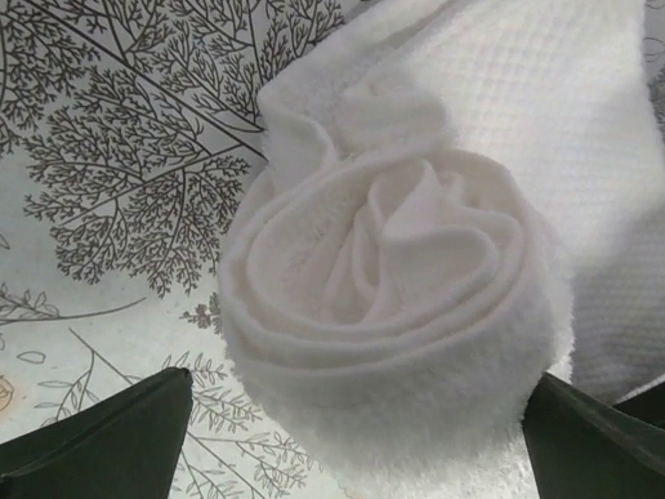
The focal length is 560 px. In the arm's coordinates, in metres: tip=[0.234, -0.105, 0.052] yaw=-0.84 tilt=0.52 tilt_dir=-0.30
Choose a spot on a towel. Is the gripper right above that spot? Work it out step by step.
Towel: at (454, 258)
Where the gripper would land: (353, 381)
Offset right in the image ≈ 0.018 m
Offset up in the image ≈ 0.040 m
Image right, in the arm's axes = (cos(yaw), sin(yaw)) = (cos(-0.84), sin(-0.84)) = (0.667, -0.745)
Image up, in the arm's axes = (-sin(yaw), cos(yaw)) = (0.745, 0.667)
Move = offset right × image right + offset up × image up = 0.018 × (0.667, -0.745) + 0.040 × (0.745, 0.667) = (0.042, 0.013) m
New position = tip + move = (0.234, -0.105) + (0.042, 0.013) = (0.276, -0.092) m
Length of the move = √(0.042² + 0.013²) = 0.044 m
Lined up (within 0.02 m)? 0.044 ≥ 0.02, so no
